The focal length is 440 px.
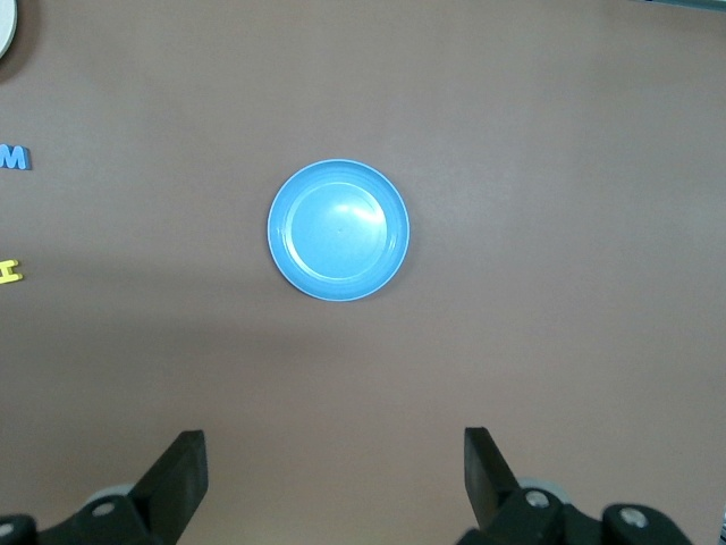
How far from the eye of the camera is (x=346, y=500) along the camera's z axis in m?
0.680

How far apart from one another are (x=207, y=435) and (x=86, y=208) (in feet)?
1.227

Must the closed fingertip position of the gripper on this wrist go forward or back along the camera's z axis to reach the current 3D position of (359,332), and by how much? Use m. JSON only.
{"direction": "forward", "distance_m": 0.488}

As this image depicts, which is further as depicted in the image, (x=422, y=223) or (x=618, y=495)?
(x=618, y=495)

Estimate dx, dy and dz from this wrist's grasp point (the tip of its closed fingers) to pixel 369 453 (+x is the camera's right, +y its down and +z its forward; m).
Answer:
(0.016, 0.216, 0.509)

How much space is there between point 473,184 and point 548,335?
25.5cm

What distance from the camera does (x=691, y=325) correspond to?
2.195 feet

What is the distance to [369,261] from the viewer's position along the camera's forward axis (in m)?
0.631

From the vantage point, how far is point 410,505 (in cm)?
68.4

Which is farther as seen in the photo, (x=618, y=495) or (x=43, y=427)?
(x=618, y=495)

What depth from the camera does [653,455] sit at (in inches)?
27.19

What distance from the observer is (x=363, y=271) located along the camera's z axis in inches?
24.82

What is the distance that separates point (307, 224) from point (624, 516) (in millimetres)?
560

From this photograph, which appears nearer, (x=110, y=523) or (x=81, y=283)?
(x=110, y=523)

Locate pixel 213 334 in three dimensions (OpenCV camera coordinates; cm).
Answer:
(-22.3, 8.8, 64.5)

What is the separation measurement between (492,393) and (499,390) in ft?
0.038

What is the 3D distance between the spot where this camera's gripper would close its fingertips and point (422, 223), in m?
0.502

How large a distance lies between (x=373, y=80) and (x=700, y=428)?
2.414ft

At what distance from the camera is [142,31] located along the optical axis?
59.7 centimetres

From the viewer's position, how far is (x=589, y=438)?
68.3 centimetres

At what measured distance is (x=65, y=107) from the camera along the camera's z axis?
603 millimetres

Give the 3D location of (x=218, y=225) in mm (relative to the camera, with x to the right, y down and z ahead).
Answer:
(-211, -70, 628)

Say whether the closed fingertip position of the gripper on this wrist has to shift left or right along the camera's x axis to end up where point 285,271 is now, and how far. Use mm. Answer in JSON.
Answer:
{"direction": "left", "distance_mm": 102}

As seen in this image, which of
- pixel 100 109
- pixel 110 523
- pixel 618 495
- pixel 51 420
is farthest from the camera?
pixel 618 495

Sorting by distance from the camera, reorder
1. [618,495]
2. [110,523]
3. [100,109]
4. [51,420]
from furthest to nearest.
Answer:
[618,495] > [51,420] > [100,109] > [110,523]

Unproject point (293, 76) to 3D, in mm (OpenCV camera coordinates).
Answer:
(-101, -276, 610)

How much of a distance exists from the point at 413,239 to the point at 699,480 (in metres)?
0.605
